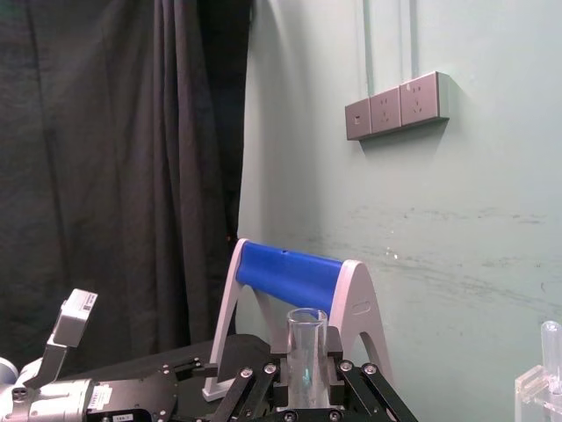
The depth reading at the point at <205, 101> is 39.6 in.
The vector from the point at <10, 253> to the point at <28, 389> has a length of 35.5 in.
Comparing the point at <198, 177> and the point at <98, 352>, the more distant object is the point at <98, 352>.
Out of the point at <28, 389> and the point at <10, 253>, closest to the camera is the point at <28, 389>.
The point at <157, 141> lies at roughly 42.3 in from the camera.
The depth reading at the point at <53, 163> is 42.8 in.
